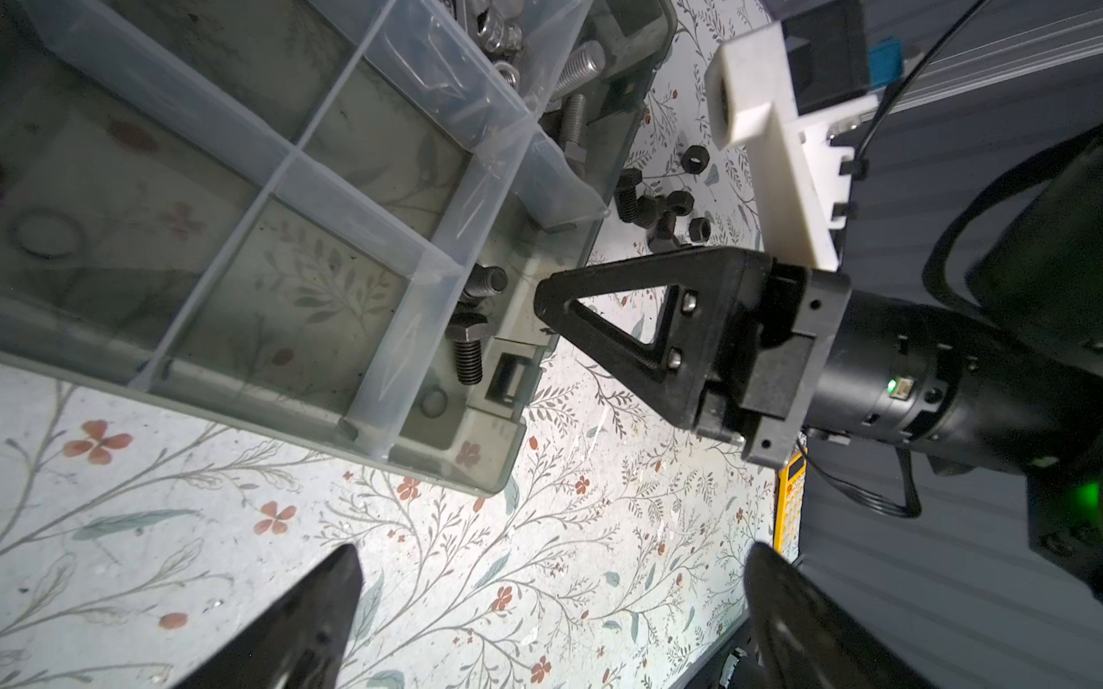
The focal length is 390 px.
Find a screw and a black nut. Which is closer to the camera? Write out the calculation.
Screw: at (469, 328), depth: about 19.3 cm
Black nut: at (695, 159), depth: about 34.8 cm
Depths: 19.3 < 34.8
Closer: screw
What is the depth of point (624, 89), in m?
0.249
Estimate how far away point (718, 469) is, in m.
0.447
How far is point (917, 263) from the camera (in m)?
0.592
